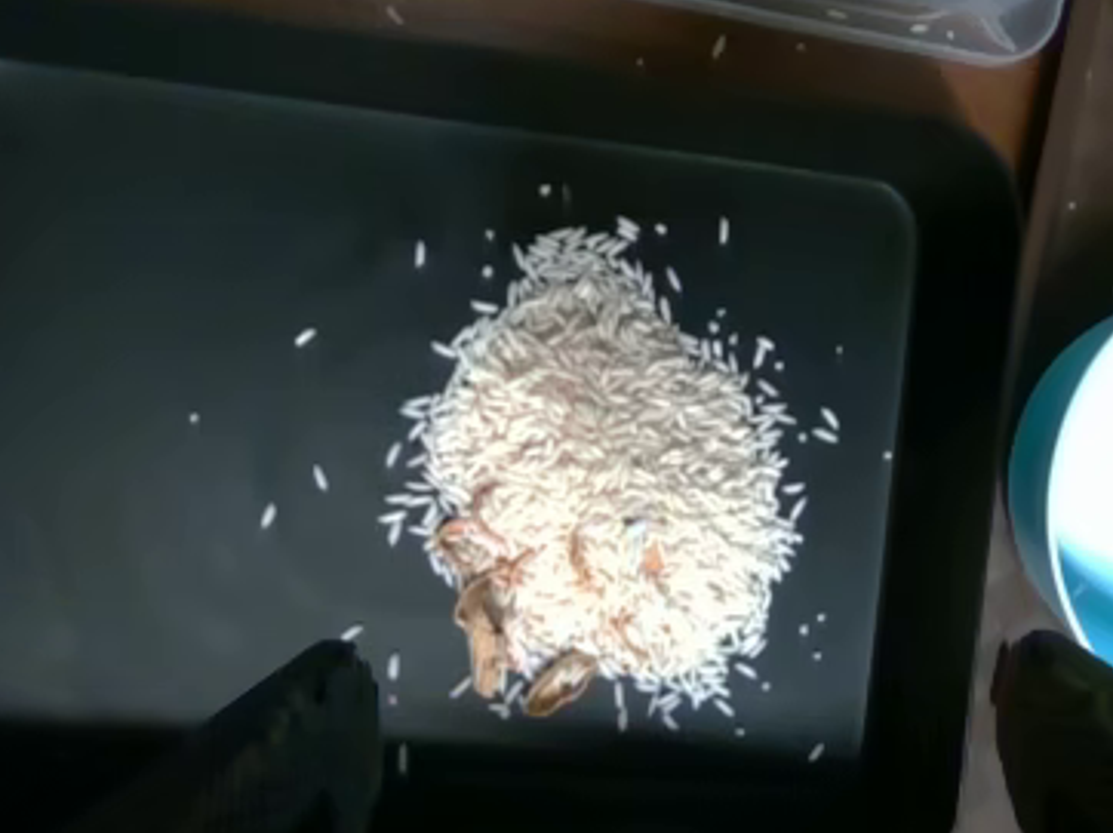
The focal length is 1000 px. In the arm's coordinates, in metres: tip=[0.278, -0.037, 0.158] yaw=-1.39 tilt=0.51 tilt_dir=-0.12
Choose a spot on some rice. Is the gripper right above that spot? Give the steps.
Rice: pixel (607, 477)
Spot straight below the gripper: (566, 485)
Error right in the image ≈ 0.011 m
Error up in the image ≈ 0.002 m
Image right, in the arm's axes = (cos(yaw), sin(yaw)) = (cos(-1.39), sin(-1.39)) = (0.180, -0.984)
Image up, in the arm's axes = (-sin(yaw), cos(yaw)) = (0.984, 0.180)
Move = error right × image right + error up × image up = 0.011 × (0.180, -0.984) + 0.002 × (0.984, 0.180) = (0.004, -0.010) m
New position = tip + move = (0.278, -0.037) + (0.004, -0.010) = (0.282, -0.047) m
Distance to move = √(0.004² + (-0.010)²) = 0.011 m
Lined up (within 0.02 m)? 0.011 < 0.02, so yes
